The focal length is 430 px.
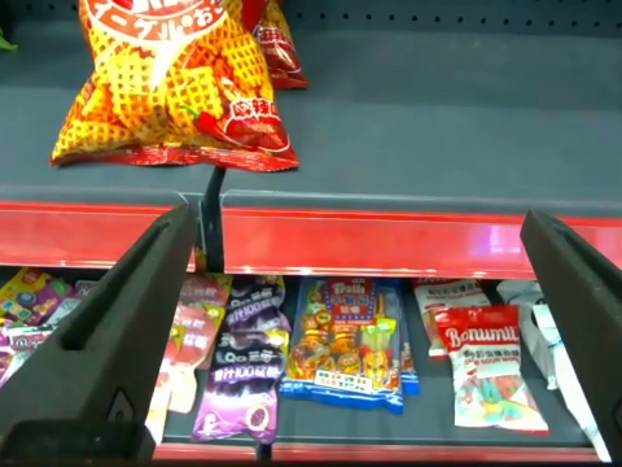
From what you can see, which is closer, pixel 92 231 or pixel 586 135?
pixel 92 231

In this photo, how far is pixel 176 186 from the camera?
0.230 m

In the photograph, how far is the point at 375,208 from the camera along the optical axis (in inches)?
8.50

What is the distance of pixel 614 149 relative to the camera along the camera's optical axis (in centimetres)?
25.4

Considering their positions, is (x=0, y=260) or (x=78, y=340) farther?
(x=0, y=260)

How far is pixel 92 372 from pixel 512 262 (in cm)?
20.0

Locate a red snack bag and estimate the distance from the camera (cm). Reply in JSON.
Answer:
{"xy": [169, 78], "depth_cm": 21.1}

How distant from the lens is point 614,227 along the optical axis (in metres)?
0.209

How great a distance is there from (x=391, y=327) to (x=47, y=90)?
0.408m

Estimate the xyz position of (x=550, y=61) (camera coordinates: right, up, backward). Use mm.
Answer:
(199, 142, -350)

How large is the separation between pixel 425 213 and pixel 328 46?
220 mm

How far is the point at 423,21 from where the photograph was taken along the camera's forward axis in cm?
38.9

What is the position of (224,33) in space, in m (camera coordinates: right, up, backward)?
(-0.043, 0.101, -0.220)

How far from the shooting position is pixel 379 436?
0.450 meters

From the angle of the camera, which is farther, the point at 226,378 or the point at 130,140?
the point at 226,378

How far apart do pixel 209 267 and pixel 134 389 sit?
153 millimetres

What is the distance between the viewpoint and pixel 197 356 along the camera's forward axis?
0.507 m

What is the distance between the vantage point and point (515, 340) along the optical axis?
0.502m
